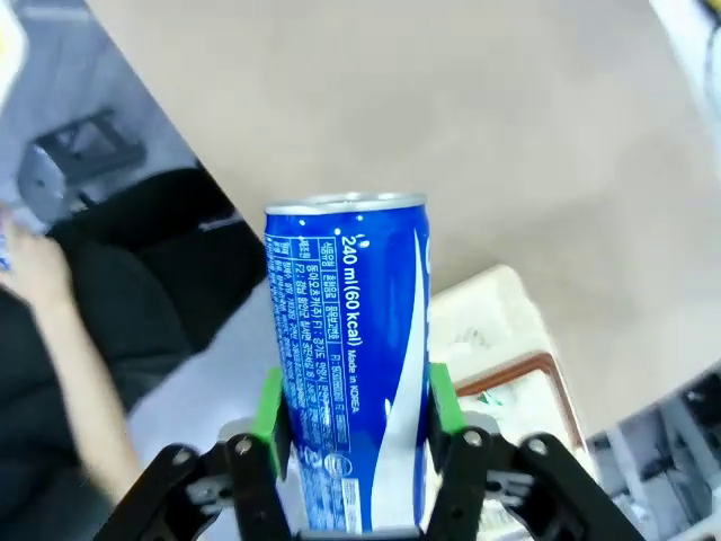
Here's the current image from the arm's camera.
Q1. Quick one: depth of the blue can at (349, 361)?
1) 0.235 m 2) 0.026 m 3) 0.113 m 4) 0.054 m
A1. 3

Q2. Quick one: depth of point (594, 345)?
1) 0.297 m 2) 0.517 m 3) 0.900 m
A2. 2

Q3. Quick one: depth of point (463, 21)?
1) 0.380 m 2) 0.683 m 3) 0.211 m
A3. 1

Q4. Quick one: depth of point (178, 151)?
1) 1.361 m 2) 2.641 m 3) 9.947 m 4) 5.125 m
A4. 1

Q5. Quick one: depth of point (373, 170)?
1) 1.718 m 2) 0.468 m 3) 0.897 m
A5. 2

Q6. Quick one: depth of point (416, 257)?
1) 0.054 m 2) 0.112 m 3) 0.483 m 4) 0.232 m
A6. 2

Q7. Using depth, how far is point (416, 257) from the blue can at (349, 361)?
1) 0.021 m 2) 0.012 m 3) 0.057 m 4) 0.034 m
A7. 4

